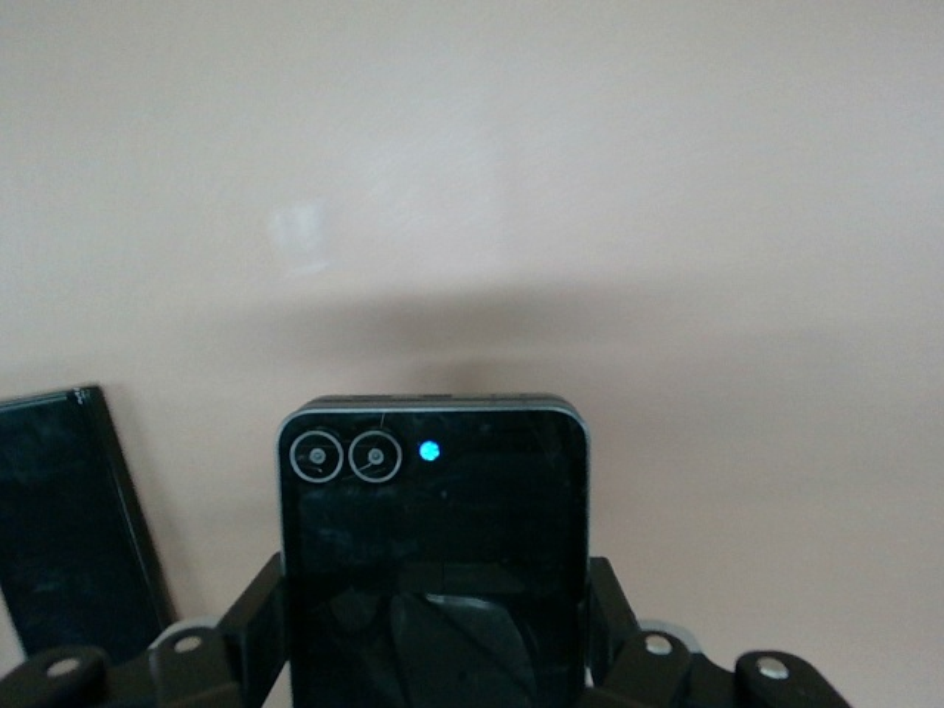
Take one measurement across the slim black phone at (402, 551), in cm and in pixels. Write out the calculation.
True span ≈ 6.9 cm
Opposite edges: (283, 551), (587, 551)
Span in pixels = 587 − 283 = 304 px
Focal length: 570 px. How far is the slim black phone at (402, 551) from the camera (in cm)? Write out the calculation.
Depth = focal length × true span / span in pixels = 570 × 6.9 / 304 = 12.9 cm
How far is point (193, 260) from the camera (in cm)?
25.8
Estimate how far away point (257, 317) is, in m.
0.264
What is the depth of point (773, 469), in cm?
28.4
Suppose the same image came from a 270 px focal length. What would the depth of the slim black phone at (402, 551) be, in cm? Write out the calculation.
Depth = focal length × true span / span in pixels = 270 × 6.9 / 304 = 6.1 cm
